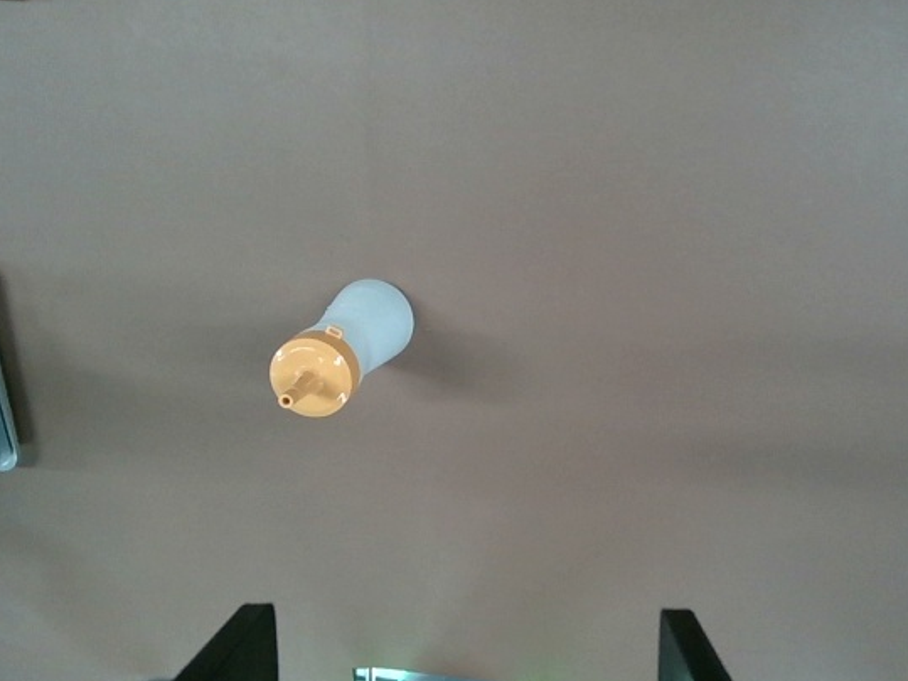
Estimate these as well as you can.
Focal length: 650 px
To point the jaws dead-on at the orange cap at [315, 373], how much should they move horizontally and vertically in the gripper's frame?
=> Left 11.1 cm / up 3.9 cm
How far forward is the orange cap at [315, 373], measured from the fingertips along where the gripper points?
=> 24.7 cm
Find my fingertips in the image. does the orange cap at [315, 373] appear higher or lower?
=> Higher
